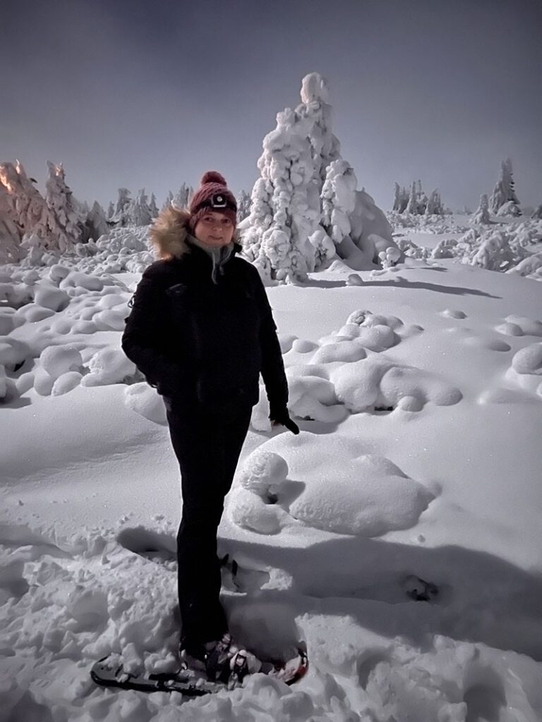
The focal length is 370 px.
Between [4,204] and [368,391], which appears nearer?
[368,391]

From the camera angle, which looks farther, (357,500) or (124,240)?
(124,240)

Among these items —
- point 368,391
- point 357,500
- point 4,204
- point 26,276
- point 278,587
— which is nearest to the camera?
point 278,587

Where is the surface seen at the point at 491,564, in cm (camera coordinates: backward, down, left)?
(-224, 122, -132)

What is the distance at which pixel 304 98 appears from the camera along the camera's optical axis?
14367 mm

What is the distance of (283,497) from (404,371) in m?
2.19

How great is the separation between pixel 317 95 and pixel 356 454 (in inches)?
616

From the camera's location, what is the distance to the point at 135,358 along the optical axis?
5.93 ft

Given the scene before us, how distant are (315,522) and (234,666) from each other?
3.48ft

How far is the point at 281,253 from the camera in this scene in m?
11.9

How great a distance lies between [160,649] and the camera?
188cm

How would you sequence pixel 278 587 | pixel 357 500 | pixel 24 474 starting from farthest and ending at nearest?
pixel 24 474, pixel 357 500, pixel 278 587

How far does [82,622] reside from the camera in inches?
77.5

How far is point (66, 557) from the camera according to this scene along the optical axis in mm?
2420

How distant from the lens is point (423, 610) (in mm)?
2008

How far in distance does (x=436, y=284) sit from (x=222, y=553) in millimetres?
9338

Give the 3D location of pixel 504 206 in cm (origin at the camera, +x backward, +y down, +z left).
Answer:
(-4009, -1657, -2502)

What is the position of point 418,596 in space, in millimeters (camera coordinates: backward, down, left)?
(-2158, 1359, -847)

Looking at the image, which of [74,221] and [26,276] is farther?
[74,221]

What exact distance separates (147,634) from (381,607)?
1234 millimetres

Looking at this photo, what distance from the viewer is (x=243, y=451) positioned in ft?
11.8

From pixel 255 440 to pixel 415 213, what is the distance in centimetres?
5234

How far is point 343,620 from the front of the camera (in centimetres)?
195
